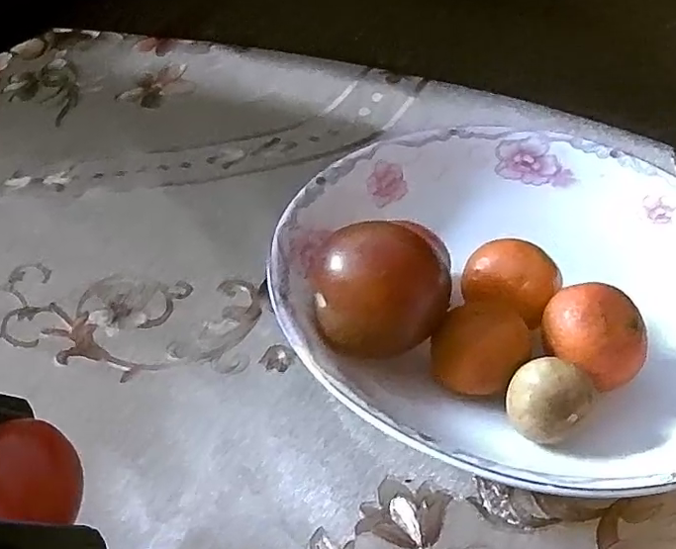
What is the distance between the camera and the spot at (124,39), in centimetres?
around 43.7cm
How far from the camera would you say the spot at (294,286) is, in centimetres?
around 23.5cm
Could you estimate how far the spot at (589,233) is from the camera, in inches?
around 11.5in
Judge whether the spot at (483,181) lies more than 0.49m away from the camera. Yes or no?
no
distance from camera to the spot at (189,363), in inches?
around 9.9in
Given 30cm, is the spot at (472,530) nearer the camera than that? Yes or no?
yes
